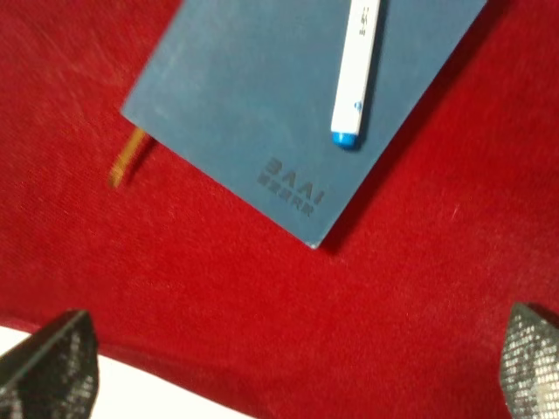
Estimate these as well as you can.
How much greater is the camera distance to the spot at [286, 71] than to the spot at [551, 329] in cm? A rough figure will do. Format: JSON
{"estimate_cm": 22}
How far from the camera would you say the spot at [211, 77] is in cm? A rough figure will do. Format: JSON
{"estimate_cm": 33}
Are the camera and the spot at [285, 226] separated by more than 17 cm? Format: JSON
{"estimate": true}
Give me the direct distance from the spot at [514, 289] to the spot at [319, 374]. [cm] A rough figure will do. Format: JSON
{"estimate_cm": 14}
how far away is the spot at [279, 384] from the camera in this shot
[cm] A rough figure will do. Format: JSON
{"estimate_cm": 37}
How far do you reckon the spot at [279, 384] is from the spot at [551, 329] in cm? A rough figure will do. Format: JSON
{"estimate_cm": 29}
